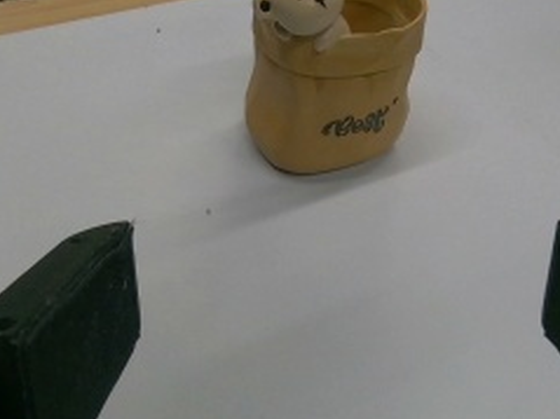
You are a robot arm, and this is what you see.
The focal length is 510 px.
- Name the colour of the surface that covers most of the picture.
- The surface is white or light grey.
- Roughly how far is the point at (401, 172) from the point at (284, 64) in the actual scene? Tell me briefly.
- roughly 0.088 metres
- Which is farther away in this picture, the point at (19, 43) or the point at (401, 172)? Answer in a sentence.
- I'd go with the point at (19, 43).
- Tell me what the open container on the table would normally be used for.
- It would normally be used to hold small items, such as pens, or as a decorative pot.
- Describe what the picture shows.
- A tan, sack-shaped container with dark lettering and a small animal figure at its rim stands on a pale surface, with two dark gripper fingers at the lower left and right edges.
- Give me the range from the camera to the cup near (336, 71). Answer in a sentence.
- It's 0.218 metres away.
